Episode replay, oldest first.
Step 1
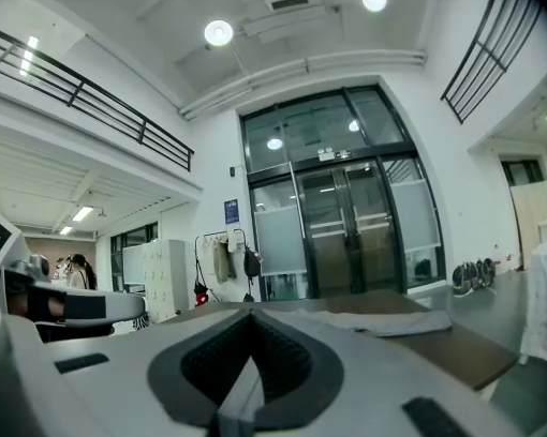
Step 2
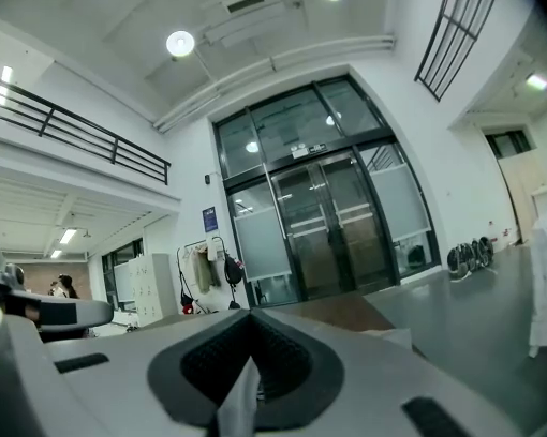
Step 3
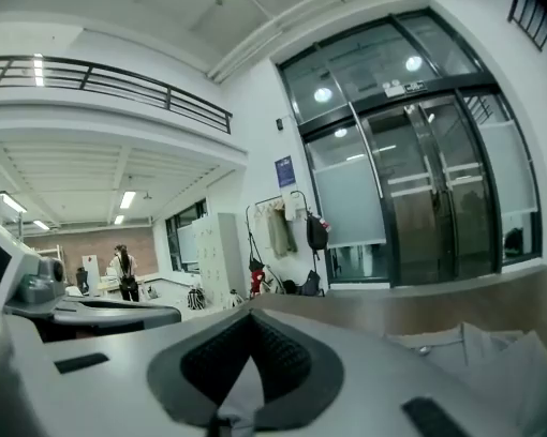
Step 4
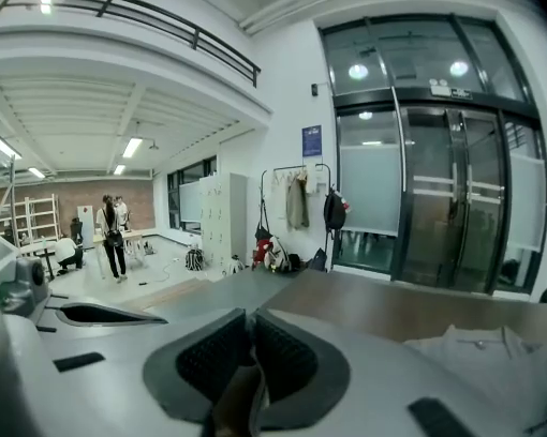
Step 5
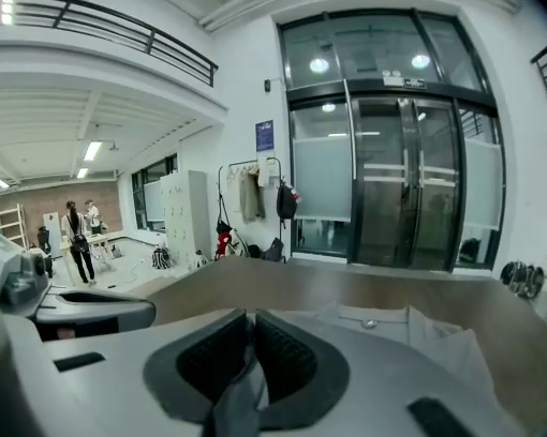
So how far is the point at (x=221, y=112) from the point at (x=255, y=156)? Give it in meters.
My estimate is 1.01 m.
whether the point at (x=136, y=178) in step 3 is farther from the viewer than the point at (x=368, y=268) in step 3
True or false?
true
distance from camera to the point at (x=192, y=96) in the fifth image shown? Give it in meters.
It's 1.79 m away.
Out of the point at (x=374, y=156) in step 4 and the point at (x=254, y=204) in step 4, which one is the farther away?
That's the point at (x=254, y=204) in step 4.
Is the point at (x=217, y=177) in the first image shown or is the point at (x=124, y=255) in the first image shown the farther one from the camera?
It's the point at (x=124, y=255) in the first image shown.
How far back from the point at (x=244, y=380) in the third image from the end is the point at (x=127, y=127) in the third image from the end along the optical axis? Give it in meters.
Looks like 1.01 m.
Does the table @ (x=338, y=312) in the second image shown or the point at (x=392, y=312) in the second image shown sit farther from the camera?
The point at (x=392, y=312) in the second image shown is farther.
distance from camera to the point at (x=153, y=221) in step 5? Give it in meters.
About 4.35 m.
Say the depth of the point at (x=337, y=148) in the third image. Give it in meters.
Its depth is about 2.34 m.
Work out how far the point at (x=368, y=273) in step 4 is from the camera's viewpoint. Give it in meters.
I'd estimate 2.16 m.
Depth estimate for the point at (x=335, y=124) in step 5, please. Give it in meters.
Its depth is about 2.17 m.
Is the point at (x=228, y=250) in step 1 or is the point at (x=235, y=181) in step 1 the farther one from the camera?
the point at (x=235, y=181) in step 1
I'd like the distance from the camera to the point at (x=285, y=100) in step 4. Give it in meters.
I'd estimate 2.33 m.
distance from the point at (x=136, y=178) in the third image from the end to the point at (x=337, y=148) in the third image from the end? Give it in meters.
roughly 3.68 m
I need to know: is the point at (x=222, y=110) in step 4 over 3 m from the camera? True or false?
false
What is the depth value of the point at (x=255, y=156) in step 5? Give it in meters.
I'd say 2.36 m.
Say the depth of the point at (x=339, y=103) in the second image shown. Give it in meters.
Close to 2.96 m.
